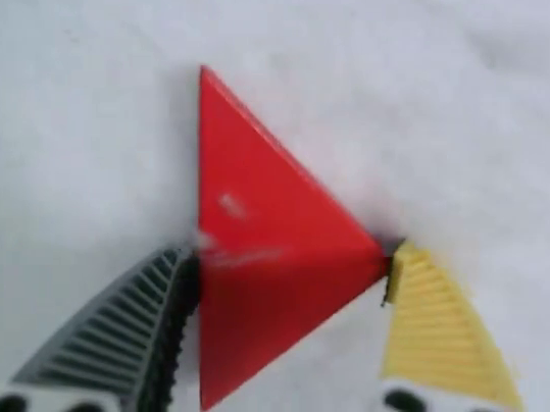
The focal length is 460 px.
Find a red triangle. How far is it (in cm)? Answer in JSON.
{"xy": [288, 258], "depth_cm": 11.1}
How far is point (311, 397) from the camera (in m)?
0.14
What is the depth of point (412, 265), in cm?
10.6
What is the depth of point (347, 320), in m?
0.12
